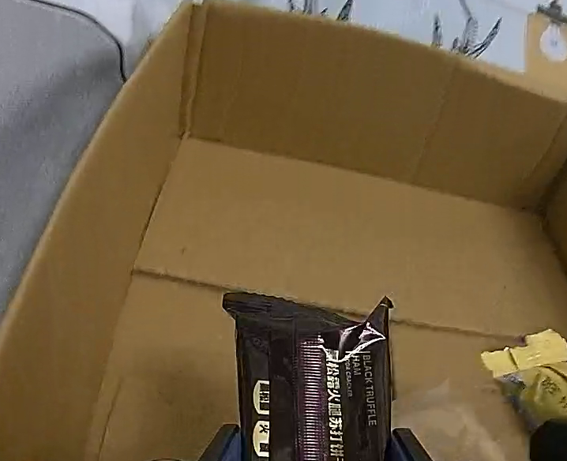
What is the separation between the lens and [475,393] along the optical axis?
0.28m

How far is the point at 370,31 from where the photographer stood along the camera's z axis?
33.9 cm

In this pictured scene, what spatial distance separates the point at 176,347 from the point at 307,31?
19.8cm

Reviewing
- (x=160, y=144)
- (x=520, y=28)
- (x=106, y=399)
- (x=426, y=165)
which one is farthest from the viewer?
(x=520, y=28)

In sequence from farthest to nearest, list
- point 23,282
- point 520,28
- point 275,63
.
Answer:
point 520,28
point 275,63
point 23,282

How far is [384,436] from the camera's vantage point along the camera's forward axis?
13.9cm

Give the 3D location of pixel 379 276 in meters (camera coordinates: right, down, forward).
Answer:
(0.054, 0.026, 0.331)

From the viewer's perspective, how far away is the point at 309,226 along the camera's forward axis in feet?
1.15

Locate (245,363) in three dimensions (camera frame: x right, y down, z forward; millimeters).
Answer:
(-10, 34, 149)

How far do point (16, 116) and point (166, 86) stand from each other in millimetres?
118

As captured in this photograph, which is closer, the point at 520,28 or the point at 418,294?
the point at 418,294

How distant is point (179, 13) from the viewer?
1.000 ft

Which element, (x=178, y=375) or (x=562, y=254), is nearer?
(x=178, y=375)

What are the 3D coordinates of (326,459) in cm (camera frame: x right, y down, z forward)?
(1.0, 5.5, 13.4)

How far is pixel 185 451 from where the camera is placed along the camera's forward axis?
0.746 ft

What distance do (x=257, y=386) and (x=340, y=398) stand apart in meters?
0.02

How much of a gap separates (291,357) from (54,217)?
0.271ft

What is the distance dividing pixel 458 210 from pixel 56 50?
27.6cm

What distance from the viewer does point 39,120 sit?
212 mm

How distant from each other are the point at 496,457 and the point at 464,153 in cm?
22.4

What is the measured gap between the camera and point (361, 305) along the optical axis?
1.024 feet

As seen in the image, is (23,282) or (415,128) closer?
(23,282)

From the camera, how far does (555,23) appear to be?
47.3cm
